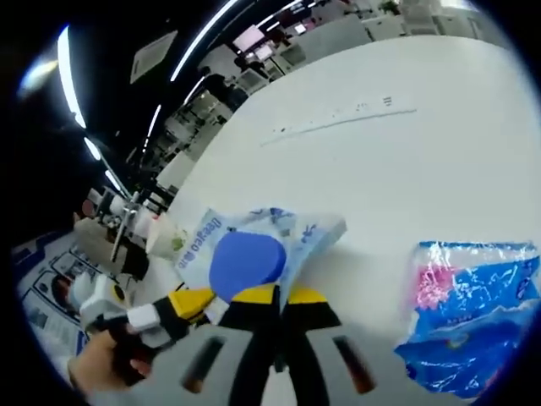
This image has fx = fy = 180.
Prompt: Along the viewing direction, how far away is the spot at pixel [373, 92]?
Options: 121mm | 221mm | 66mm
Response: 221mm

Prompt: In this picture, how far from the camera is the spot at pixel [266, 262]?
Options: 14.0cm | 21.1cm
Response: 14.0cm

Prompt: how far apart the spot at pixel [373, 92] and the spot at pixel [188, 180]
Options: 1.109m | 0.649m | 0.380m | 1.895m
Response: 0.649m

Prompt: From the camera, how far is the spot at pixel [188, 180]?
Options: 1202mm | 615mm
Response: 615mm

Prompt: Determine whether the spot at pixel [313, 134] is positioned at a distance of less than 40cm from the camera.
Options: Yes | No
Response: Yes

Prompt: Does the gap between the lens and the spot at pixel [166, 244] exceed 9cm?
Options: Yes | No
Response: Yes

